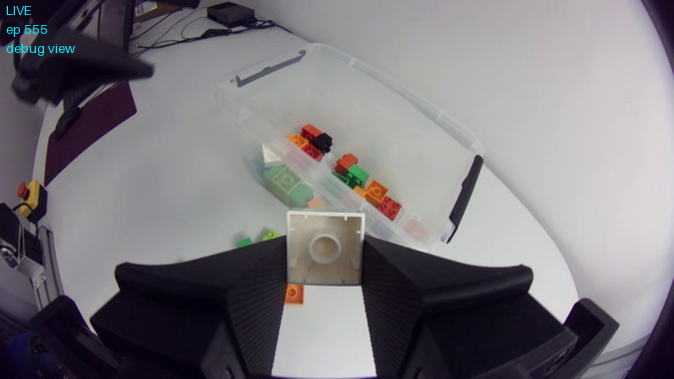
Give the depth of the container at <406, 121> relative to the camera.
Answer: The camera is separated from the container at <406, 121> by 0.303 metres.
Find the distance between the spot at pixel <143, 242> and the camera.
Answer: The distance from the camera to the spot at pixel <143, 242> comes out to 0.283 metres.
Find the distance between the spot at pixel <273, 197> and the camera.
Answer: The spot at pixel <273, 197> has a depth from the camera of 0.365 metres.
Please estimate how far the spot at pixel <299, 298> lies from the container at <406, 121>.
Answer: From the spot at pixel <299, 298> to the container at <406, 121> it is 0.267 metres.
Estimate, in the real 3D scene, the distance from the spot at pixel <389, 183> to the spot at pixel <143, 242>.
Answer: Measured in 3D, the distance from the spot at pixel <389, 183> to the spot at pixel <143, 242> is 0.409 metres.
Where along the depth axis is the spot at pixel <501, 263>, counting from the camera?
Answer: Measured from the camera, the spot at pixel <501, 263> is 0.348 metres away.
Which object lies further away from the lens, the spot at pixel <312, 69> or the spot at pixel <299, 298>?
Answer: Seen from the camera, of the spot at pixel <312, 69> and the spot at pixel <299, 298> the further one is the spot at pixel <312, 69>.
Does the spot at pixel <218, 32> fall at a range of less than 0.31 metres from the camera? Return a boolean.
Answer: false
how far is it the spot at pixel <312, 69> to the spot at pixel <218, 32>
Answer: The spot at pixel <218, 32> lies at a distance from the spot at pixel <312, 69> of about 0.608 metres.
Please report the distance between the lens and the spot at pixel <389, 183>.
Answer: The spot at pixel <389, 183> appears at a camera distance of 0.382 metres.
